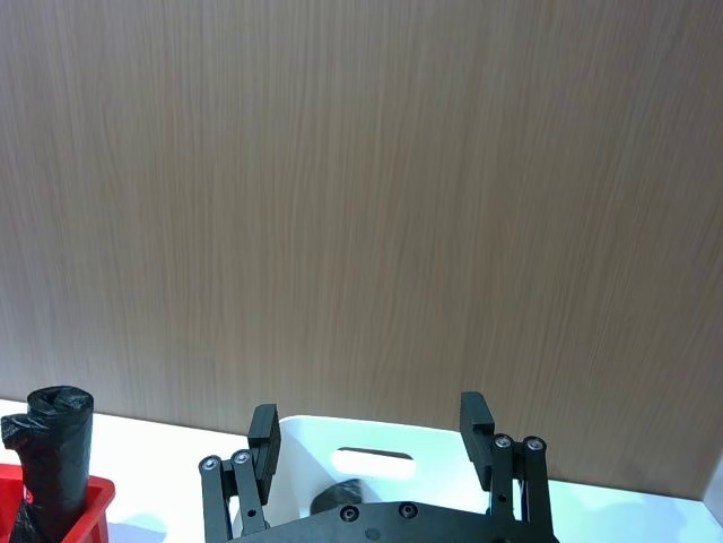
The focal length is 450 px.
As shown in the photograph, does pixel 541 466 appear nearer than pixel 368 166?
Yes

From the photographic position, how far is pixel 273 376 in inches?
20.41

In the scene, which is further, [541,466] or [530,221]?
[530,221]

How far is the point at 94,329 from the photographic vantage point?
52.5 centimetres

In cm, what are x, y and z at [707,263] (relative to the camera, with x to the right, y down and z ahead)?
(33.2, -0.9, 42.1)

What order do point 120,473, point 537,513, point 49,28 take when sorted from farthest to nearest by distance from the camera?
1. point 120,473
2. point 49,28
3. point 537,513

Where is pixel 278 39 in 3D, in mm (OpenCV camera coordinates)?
(-73, -210, 399)

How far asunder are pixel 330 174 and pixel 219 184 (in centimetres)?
11.5

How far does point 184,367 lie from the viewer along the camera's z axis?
528 millimetres

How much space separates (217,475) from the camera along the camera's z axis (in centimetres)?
12.8

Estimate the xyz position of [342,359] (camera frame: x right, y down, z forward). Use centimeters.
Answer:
(-1.9, 9.8, 50.0)

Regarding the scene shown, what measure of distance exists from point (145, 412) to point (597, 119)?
1.959 ft

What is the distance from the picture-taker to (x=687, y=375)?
460 mm

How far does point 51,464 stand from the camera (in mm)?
322

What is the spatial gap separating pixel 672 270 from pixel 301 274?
0.368 meters

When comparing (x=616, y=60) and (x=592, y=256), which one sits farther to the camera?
(x=592, y=256)

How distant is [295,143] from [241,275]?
153 millimetres

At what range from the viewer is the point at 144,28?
409mm

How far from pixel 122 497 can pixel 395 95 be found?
1.578 feet

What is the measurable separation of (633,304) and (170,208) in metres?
0.483

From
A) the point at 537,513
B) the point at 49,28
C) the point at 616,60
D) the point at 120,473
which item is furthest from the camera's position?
the point at 120,473

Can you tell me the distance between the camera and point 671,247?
419mm

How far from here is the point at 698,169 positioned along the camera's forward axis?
39.5 cm
